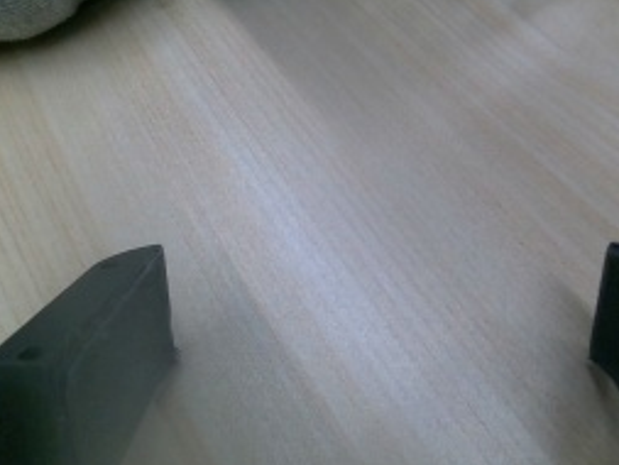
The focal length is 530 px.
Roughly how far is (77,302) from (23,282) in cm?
5.1

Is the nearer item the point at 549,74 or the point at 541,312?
the point at 541,312

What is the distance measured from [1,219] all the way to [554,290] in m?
0.120

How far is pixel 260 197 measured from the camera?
0.396 ft

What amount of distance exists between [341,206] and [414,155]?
22 mm

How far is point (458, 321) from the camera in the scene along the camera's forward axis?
0.103 m

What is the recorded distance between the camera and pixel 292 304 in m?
0.107

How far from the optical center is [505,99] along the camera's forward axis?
0.130 meters

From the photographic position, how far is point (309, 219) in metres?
0.117

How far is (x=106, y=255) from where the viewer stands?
0.116m

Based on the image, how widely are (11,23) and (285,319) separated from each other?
4.34 inches

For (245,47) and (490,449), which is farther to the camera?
(245,47)

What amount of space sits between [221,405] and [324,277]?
0.032m

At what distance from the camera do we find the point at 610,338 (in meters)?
0.082

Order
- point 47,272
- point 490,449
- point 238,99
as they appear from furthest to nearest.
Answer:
1. point 238,99
2. point 47,272
3. point 490,449

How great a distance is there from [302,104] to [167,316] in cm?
6.8

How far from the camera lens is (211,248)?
0.377ft

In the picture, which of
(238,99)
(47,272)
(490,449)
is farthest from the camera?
(238,99)

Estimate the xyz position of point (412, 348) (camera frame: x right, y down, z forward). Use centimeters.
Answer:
(2.0, 2.2, 10.1)

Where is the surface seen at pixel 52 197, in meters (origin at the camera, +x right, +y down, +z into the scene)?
(-0.058, -0.008, 0.124)

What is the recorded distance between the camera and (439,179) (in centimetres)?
12.0

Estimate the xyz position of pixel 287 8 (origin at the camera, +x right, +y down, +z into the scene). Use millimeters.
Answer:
(-6, -63, 152)

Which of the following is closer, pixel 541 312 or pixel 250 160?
pixel 541 312
